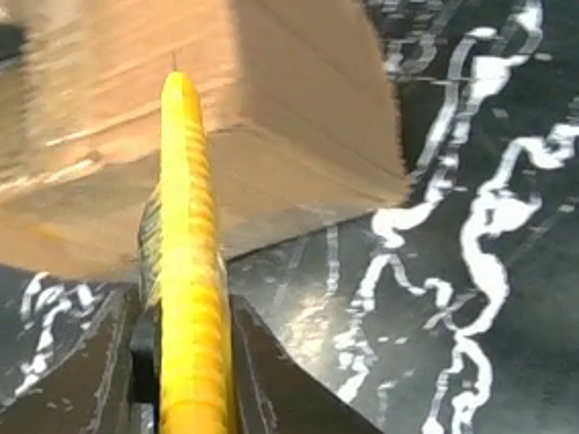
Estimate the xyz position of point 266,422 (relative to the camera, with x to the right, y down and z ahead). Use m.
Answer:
(-0.003, 0.022, 0.086)

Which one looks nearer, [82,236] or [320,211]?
[82,236]

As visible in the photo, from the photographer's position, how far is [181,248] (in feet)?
0.386

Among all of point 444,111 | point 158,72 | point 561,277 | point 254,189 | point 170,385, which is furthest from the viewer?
point 444,111

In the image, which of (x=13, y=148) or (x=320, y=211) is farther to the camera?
(x=320, y=211)

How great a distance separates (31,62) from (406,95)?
0.189 m

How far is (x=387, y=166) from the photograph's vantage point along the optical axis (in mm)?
345

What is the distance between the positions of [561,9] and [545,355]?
0.146 m

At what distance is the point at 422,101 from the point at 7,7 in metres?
0.195

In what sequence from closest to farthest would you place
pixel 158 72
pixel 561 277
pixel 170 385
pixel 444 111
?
pixel 170 385
pixel 158 72
pixel 561 277
pixel 444 111

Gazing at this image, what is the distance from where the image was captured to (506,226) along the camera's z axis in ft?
1.159

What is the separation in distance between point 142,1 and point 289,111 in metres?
0.056

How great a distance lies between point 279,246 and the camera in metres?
0.393

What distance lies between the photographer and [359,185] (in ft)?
1.053

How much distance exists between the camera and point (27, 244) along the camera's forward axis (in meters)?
0.299

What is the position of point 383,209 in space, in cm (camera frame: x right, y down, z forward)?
(4.1, -0.3, 37.1)

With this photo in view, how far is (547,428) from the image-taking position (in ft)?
1.105

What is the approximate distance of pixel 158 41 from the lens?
227 millimetres

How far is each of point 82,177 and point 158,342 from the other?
132 mm

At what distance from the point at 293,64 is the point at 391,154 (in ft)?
0.350

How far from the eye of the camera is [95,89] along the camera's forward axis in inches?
9.19

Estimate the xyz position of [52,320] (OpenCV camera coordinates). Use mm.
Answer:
(-135, 59, 444)
